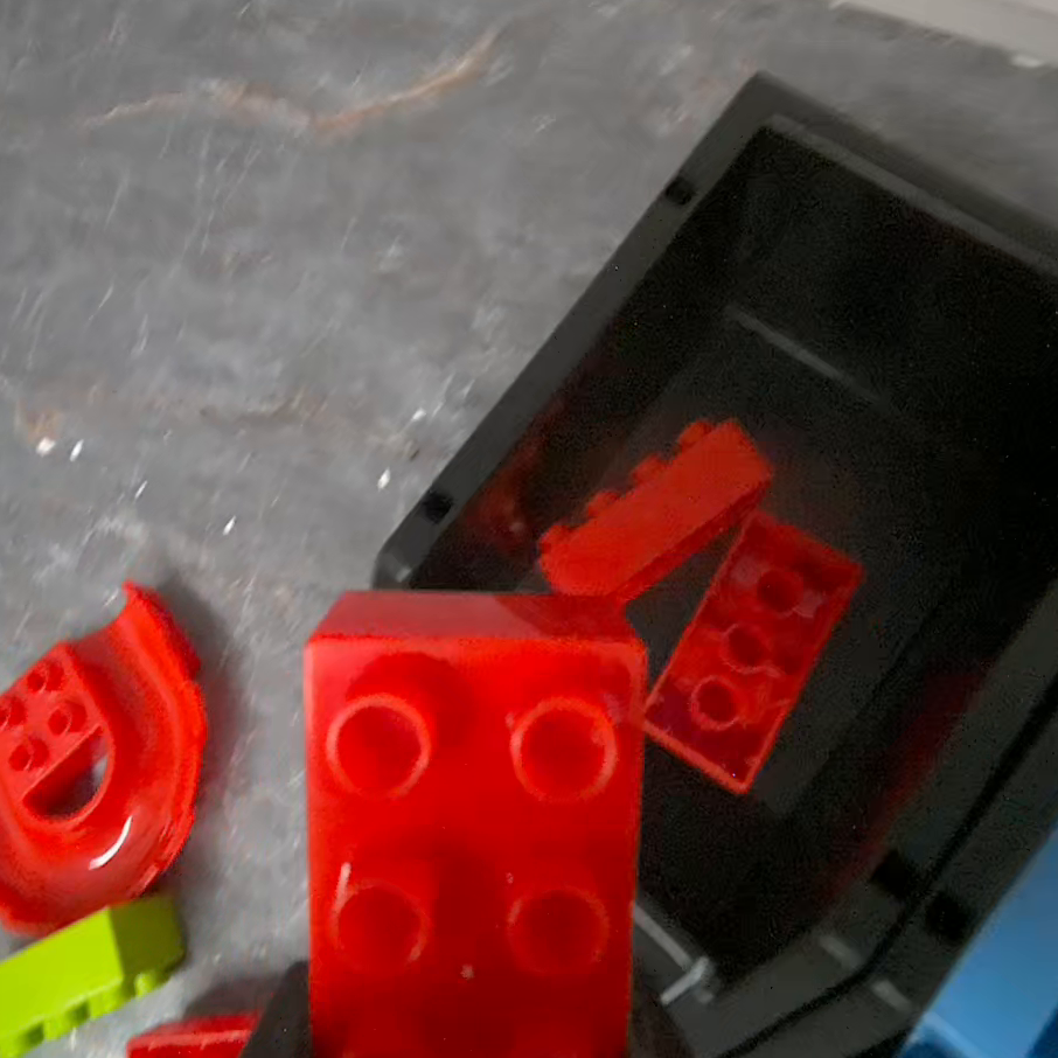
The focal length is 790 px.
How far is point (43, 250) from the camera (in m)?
0.324
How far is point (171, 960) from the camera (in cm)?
23.6
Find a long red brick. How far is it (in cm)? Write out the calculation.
Location: (475, 883)
Endpoints: (311, 923), (631, 923)
Span in the image = 631 − 311 = 320 px
True span ≈ 3.0 cm
Depth = focal length × true span / span in the image = 790 × 3.0 / 320 = 7.4 cm
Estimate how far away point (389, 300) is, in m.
0.284
